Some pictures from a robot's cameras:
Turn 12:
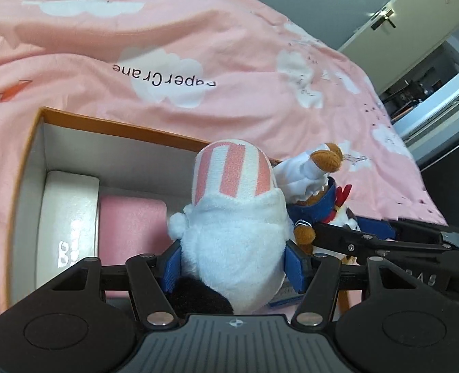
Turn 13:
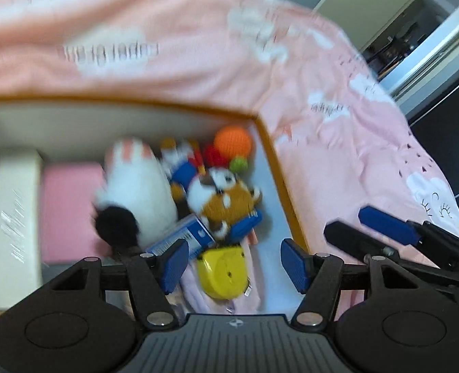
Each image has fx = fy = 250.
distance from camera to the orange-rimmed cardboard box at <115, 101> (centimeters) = 19.7
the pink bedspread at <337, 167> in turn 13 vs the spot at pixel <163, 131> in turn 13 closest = spot at pixel <163, 131> in turn 13
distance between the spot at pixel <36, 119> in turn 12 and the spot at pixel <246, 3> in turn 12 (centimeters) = 86.9
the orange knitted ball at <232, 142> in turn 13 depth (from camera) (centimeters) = 27.1
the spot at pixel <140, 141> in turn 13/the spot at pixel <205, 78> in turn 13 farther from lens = spot at pixel <205, 78> in turn 13
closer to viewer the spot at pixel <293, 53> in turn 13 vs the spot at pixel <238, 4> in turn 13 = spot at pixel <238, 4> in turn 13
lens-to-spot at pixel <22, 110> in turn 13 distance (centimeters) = 15.9
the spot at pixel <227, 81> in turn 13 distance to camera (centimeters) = 39.5
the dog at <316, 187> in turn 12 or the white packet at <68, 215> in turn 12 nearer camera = dog
